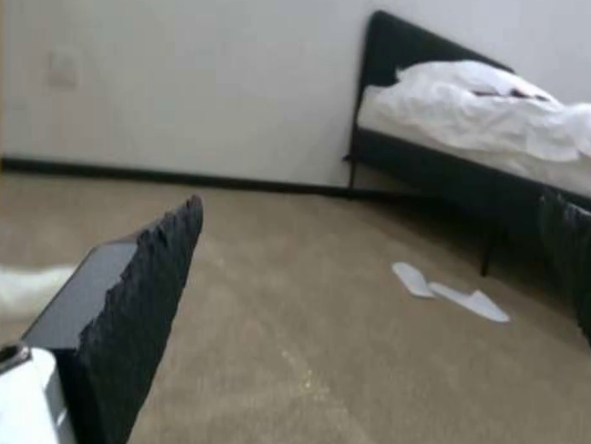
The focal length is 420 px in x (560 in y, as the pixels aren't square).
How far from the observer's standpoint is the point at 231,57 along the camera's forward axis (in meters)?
2.04

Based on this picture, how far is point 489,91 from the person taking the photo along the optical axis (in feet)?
6.87

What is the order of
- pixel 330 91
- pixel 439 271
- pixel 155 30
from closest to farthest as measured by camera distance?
pixel 439 271 < pixel 155 30 < pixel 330 91

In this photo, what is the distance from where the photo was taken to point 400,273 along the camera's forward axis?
147.8cm

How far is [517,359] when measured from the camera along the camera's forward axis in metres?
1.05

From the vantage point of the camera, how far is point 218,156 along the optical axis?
2.09 metres

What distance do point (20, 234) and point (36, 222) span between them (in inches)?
3.82

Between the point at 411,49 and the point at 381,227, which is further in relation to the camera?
the point at 411,49

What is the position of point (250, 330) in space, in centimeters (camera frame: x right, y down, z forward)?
(-9.9, 18.7, 98.2)

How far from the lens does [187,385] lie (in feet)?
2.56

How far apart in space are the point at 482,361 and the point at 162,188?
57.06 inches

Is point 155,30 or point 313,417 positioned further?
point 155,30

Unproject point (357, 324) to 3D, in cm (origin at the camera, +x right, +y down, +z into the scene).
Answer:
(16.5, 20.1, 108.9)

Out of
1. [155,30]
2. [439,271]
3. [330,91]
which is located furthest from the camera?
[330,91]

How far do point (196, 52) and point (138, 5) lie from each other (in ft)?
0.89

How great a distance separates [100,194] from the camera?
1.69 m

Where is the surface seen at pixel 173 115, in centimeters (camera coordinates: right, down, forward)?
(-54.5, -36.2, 197.0)

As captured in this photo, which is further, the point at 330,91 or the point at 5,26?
the point at 330,91

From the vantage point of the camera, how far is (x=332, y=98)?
2.34 m

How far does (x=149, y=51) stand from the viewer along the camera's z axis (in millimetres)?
1880

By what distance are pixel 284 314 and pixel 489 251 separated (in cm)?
104.5

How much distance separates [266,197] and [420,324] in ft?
3.86

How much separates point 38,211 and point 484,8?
268.4cm
